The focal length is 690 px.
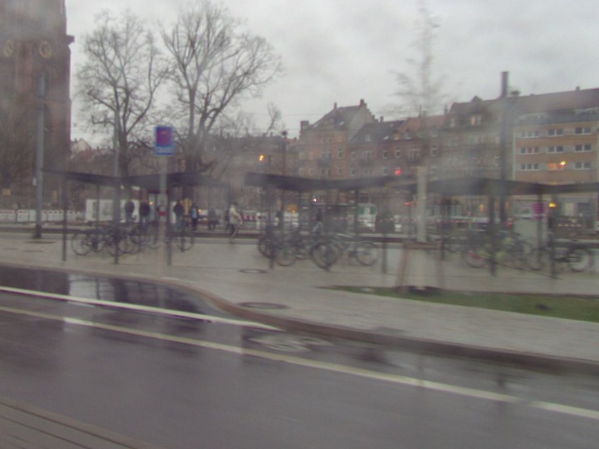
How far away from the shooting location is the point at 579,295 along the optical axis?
54.7 feet

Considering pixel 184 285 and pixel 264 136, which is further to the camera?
pixel 264 136

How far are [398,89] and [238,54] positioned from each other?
51205 millimetres

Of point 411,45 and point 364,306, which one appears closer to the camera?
point 364,306

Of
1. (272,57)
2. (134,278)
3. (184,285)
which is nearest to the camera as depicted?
(184,285)

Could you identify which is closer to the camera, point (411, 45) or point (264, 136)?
point (411, 45)

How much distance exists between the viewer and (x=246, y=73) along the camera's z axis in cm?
6214

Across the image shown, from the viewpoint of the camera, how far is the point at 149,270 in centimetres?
1720

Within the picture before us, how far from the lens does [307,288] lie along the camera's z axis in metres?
15.2

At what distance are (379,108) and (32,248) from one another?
14907 mm

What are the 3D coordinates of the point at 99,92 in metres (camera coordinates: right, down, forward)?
(-18.09, -11.68, 60.08)

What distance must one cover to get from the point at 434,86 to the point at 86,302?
26.2 feet

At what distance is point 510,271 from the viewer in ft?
70.2

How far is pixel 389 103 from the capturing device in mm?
15401

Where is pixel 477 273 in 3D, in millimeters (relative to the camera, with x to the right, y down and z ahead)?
(4730, 1282, 20507)

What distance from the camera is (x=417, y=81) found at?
1502 centimetres

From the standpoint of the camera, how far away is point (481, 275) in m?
19.9

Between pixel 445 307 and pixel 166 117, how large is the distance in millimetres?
54757

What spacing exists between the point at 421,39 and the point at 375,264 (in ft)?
26.2

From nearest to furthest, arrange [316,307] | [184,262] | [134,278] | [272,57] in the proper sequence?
[316,307]
[134,278]
[184,262]
[272,57]

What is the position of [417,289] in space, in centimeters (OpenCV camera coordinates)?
(233, 128, 1503)

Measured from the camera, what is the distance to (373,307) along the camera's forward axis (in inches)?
453

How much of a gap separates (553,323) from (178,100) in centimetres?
5217
